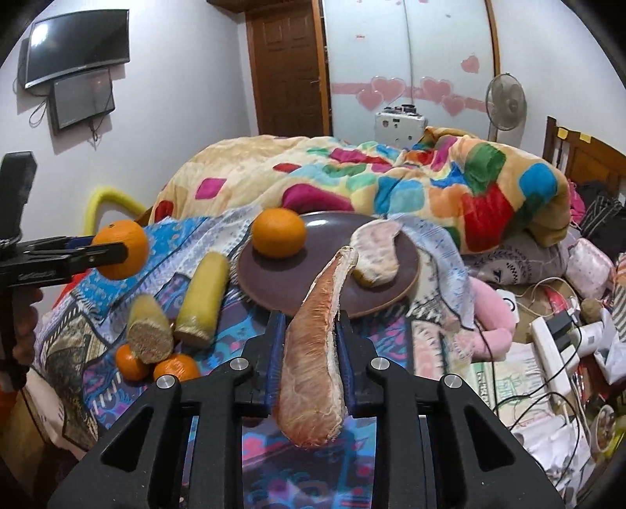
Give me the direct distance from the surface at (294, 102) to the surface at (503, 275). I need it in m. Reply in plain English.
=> 2.625 m
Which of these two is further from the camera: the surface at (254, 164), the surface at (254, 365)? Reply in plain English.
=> I think the surface at (254, 164).
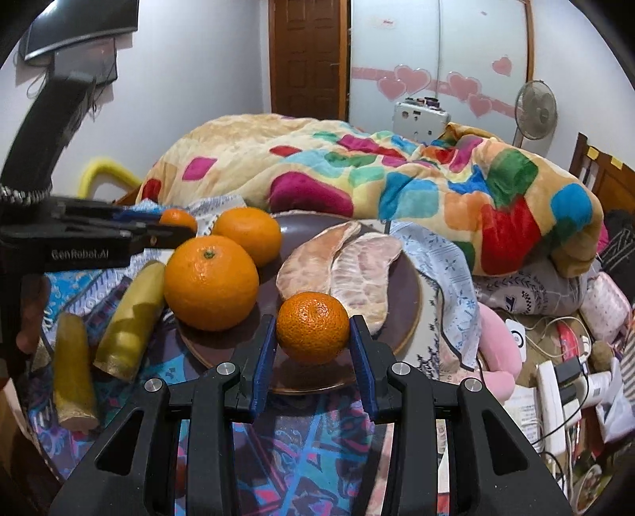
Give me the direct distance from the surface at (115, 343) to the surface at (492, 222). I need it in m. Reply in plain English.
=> 0.556 m
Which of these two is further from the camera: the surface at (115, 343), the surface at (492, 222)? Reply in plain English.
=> I think the surface at (492, 222).
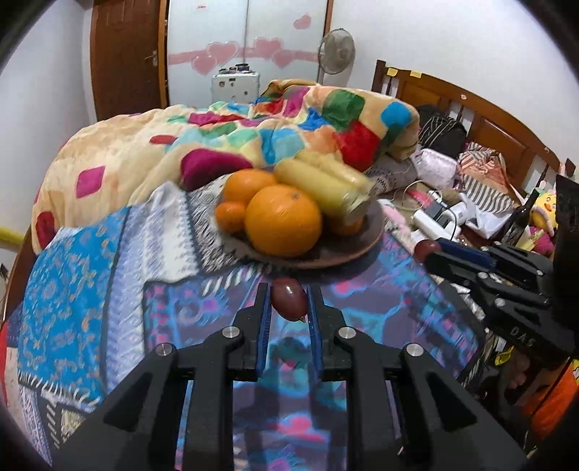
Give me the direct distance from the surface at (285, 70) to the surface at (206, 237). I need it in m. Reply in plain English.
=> 2.112 m
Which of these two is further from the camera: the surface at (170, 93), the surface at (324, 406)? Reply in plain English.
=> I think the surface at (170, 93).
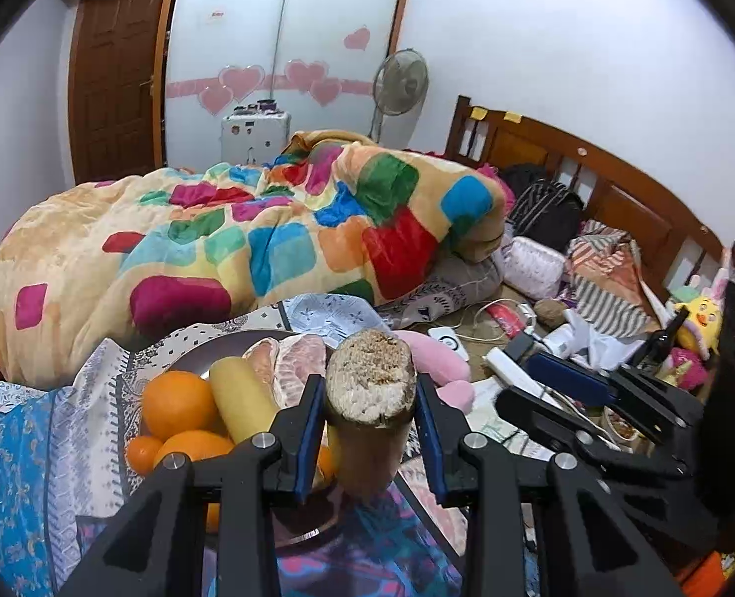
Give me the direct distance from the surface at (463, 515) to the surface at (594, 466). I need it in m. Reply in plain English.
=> 0.138 m
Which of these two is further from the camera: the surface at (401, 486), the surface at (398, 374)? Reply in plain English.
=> I think the surface at (401, 486).
